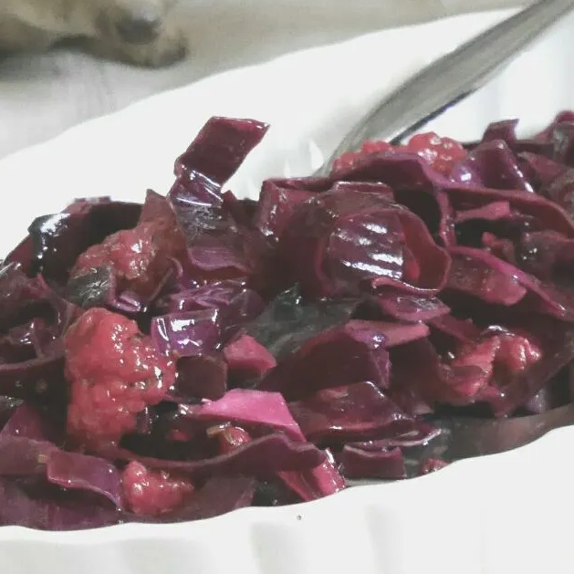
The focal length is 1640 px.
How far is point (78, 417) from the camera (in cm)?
26.3
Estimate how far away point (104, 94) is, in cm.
44.9
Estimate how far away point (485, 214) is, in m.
0.293
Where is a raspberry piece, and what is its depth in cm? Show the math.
Position in the image: (110, 375)
Opposite edges: (105, 443), (116, 313)
Size in the image = √((116 − 105)² + (443 − 313)²) = 130 px
True size ≈ 2.1 cm
Depth = focal length × true size ÷ size in the image = 1640 × 2.1 ÷ 130 = 26.5 cm
